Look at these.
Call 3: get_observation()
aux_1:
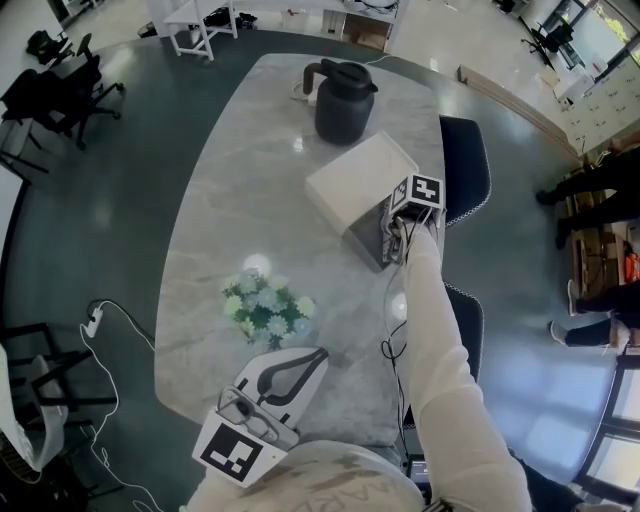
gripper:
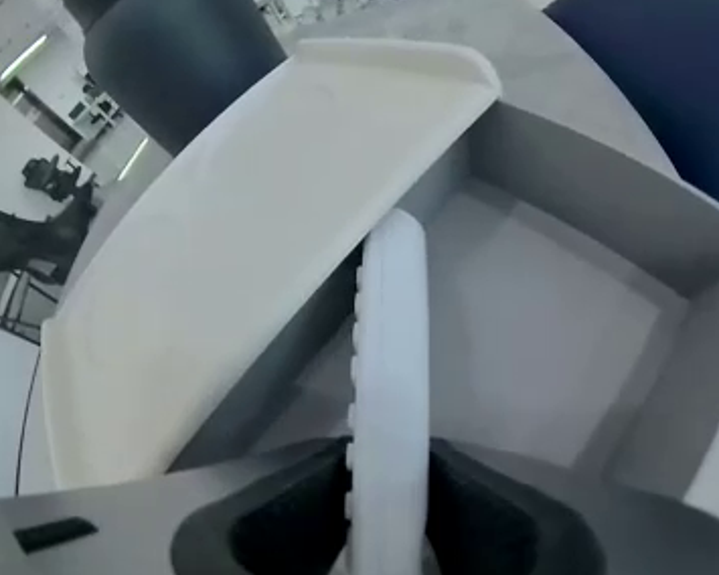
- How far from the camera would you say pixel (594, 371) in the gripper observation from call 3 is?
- ~105 mm
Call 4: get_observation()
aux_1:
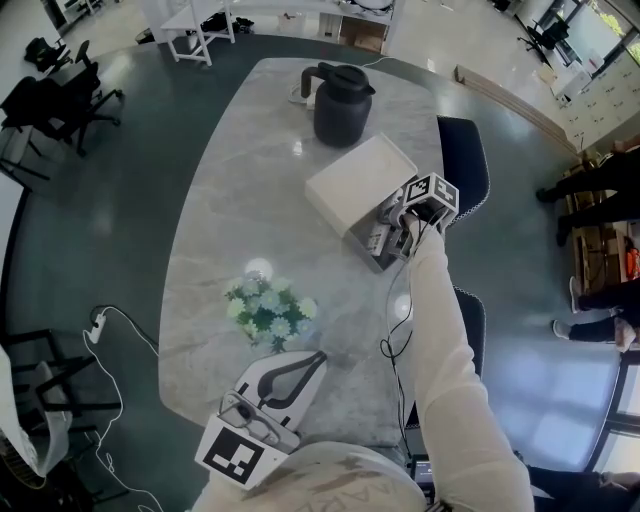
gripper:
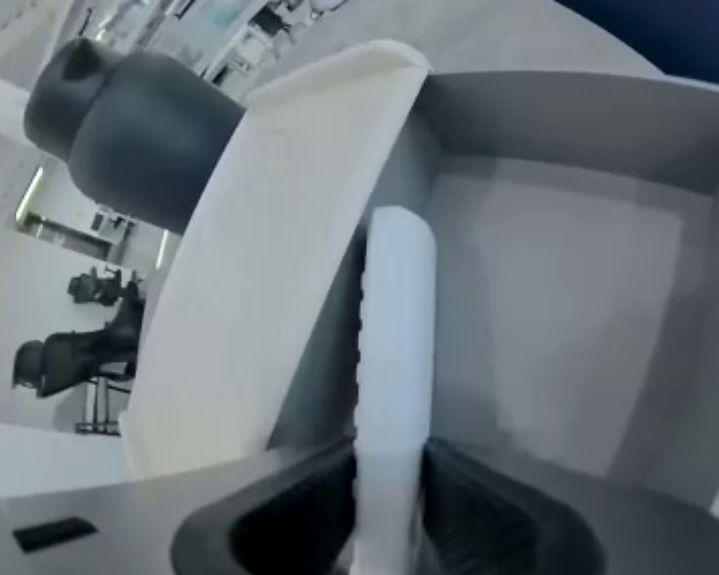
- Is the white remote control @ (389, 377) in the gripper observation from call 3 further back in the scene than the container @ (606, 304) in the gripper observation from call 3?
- No
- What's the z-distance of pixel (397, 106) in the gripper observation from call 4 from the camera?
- ~107 mm
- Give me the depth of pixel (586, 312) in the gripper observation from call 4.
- ~102 mm
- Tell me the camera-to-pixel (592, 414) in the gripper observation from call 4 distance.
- ~91 mm
